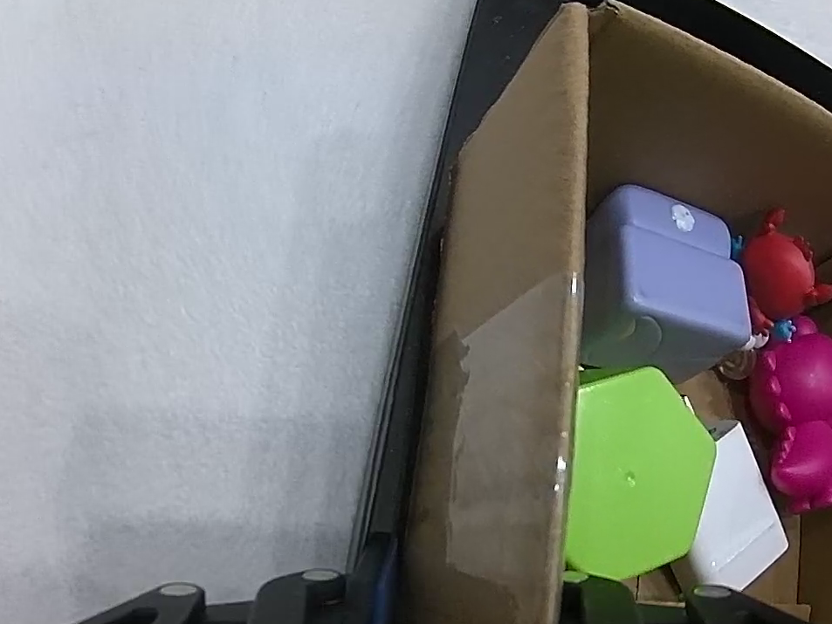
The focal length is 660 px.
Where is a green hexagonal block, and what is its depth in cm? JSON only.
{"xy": [644, 455], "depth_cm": 14.2}
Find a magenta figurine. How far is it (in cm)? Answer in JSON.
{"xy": [800, 395], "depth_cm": 18.9}
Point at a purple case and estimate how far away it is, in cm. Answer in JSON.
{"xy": [663, 284], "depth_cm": 16.5}
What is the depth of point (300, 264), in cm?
19.5
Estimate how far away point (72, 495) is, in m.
0.160
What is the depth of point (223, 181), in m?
0.194
